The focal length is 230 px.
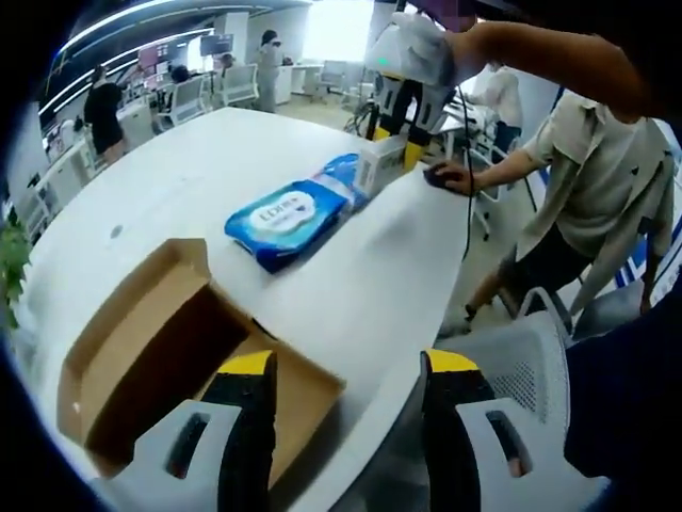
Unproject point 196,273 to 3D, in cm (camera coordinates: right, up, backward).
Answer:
(-16.7, -2.1, -20.5)

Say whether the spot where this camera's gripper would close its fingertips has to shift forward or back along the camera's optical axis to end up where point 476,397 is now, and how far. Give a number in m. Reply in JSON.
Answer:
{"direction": "back", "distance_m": 0.068}

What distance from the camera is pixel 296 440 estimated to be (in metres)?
0.169

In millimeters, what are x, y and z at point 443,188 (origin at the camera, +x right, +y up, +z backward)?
(240, 168, -519)

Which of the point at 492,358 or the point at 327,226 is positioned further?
the point at 327,226

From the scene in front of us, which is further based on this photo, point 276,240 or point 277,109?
point 277,109

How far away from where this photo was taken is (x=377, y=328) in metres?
0.271

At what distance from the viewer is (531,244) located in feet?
1.841

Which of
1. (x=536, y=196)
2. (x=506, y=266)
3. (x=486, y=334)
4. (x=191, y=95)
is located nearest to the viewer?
(x=486, y=334)

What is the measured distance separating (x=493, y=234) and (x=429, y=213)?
1.711m

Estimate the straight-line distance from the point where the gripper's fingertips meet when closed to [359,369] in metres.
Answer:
0.138

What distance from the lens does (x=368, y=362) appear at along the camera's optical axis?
24.1cm

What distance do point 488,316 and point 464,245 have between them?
104.9 centimetres

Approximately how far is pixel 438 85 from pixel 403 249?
253mm

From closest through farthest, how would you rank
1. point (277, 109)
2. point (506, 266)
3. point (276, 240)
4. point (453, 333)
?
point (276, 240) → point (506, 266) → point (453, 333) → point (277, 109)

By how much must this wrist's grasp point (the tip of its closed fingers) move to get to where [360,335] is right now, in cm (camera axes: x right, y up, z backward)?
(1.6, -4.8, -13.8)

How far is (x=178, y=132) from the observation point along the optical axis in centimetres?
61.7

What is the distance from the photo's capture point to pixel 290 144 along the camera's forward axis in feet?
1.829

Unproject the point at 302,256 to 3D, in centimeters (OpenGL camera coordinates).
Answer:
(-6.9, -0.3, -32.4)

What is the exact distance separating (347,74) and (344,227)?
4419 mm

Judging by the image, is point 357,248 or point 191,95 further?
point 191,95

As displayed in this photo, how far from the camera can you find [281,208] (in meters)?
0.331

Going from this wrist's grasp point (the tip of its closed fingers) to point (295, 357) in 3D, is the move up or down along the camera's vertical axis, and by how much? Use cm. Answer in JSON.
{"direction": "down", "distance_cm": 3.4}

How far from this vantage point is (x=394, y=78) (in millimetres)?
204

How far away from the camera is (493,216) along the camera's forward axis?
1909mm

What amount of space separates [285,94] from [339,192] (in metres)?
4.036

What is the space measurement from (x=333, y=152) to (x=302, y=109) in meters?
3.526
